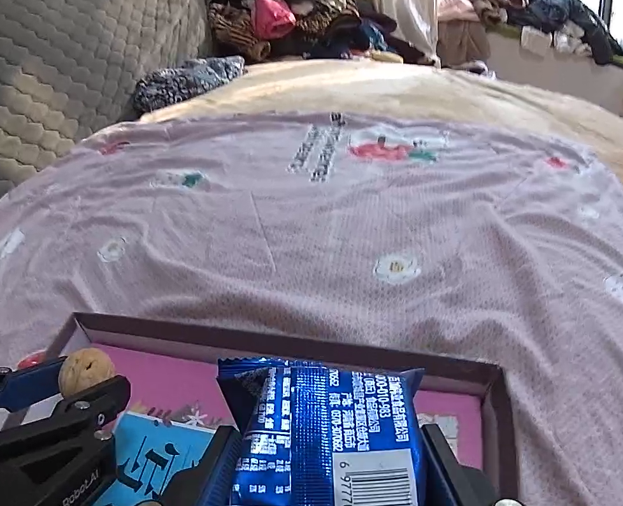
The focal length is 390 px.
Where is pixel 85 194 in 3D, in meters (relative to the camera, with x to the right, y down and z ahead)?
(-0.315, -0.096, 0.483)

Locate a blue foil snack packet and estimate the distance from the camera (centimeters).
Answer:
(324,461), 8.9 centimeters

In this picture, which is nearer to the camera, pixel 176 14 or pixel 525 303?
pixel 525 303

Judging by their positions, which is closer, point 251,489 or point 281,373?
point 251,489

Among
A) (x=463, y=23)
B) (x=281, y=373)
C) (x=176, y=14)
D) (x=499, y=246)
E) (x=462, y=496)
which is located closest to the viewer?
(x=462, y=496)

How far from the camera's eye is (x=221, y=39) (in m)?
1.354

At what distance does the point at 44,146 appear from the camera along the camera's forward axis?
69.7 cm

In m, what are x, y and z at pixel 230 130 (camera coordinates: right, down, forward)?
(-0.131, -0.202, 0.608)

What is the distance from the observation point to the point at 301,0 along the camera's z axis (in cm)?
142.6

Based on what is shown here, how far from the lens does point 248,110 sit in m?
0.782

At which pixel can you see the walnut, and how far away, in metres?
(85, 371), 0.167 metres

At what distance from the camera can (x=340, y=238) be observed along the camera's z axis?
0.342 m

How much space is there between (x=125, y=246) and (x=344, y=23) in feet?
4.893

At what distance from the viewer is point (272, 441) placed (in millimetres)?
94

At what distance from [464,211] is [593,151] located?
18.32 inches

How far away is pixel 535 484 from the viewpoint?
163 mm

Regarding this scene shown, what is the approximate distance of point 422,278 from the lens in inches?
11.62

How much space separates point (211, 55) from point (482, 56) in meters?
1.618

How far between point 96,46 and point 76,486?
1079mm
